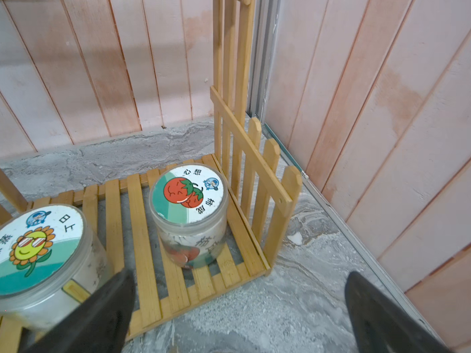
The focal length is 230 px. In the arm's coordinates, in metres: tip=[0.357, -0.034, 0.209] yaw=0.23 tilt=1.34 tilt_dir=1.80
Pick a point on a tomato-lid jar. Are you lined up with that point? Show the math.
Tomato-lid jar: at (188, 195)
Where the gripper would land, going straight down: below the picture
Gap right in the picture: about -0.054 m
Gap up in the picture: about 0.119 m
Picture right, in the arm's axes = (cos(yaw), sin(yaw)) = (cos(0.23), sin(0.23)) = (0.974, 0.228)
Picture up, in the arm's axes = (-sin(yaw), cos(yaw)) = (-0.228, 0.974)
Move = gap right * picture right + gap up * picture up = -0.054 * (0.974, 0.228) + 0.119 * (-0.228, 0.974) = (-0.080, 0.104) m
Goal = tip + move = (0.357, -0.034) + (-0.080, 0.104) = (0.277, 0.070) m
Length of the move = sqrt((-0.080)^2 + 0.104^2) = 0.131 m
Lined up (within 0.02 m)? 0.131 >= 0.02, so no
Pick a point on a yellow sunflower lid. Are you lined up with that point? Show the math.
Yellow sunflower lid: at (36, 243)
Where the gripper would land, going straight down: below the picture
Gap right in the picture: about -0.175 m
Gap up in the picture: about 0.060 m
Picture right, in the arm's axes = (cos(yaw), sin(yaw)) = (cos(0.23), sin(0.23)) = (0.974, 0.228)
Picture up, in the arm's axes = (-sin(yaw), cos(yaw)) = (-0.228, 0.974)
Move = gap right * picture right + gap up * picture up = -0.175 * (0.974, 0.228) + 0.060 * (-0.228, 0.974) = (-0.184, 0.019) m
Goal = tip + move = (0.357, -0.034) + (-0.184, 0.019) = (0.173, -0.015) m
Length of the move = sqrt((-0.184)^2 + 0.019^2) = 0.185 m
Lined up (within 0.02 m)? 0.185 >= 0.02, so no
